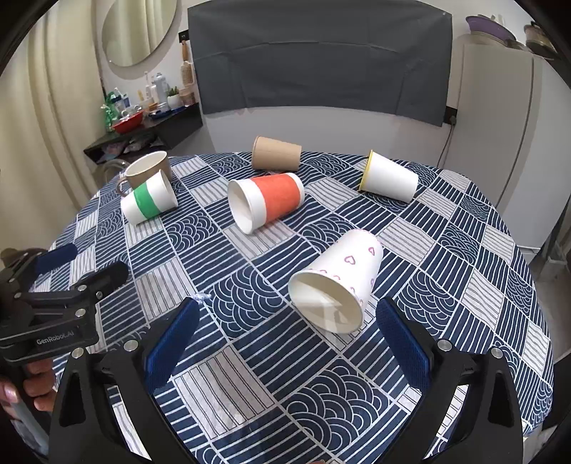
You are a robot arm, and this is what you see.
- how far away is the tan mug seen at (147,170) from the camera in this shot
- 0.338 metres.
- Depth of the brown cup seen at (272,155) from the viewer?
- 0.382 metres.
- Please determine how far apart the heart-printed cup seen at (332,290) and the brown cup seen at (272,155) are.
- 0.272 metres.
- Need the heart-printed cup seen at (332,290)'s length.
- 0.098 metres.
